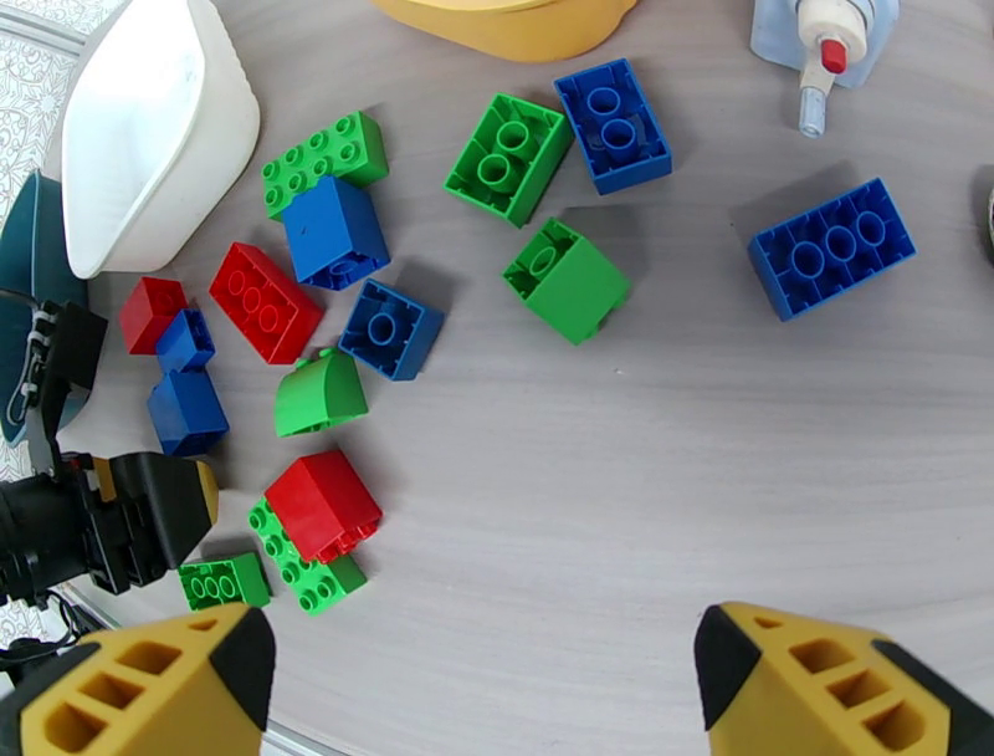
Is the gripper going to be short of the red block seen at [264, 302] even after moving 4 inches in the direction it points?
yes
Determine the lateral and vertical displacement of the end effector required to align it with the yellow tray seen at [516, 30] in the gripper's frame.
right by 6 millimetres, up by 129 millimetres
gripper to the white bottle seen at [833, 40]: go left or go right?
right
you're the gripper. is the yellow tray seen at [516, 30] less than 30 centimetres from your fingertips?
yes
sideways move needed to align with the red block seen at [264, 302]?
left by 112 millimetres
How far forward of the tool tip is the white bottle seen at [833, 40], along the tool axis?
approx. 87 millimetres
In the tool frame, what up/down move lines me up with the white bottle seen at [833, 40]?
up by 132 millimetres
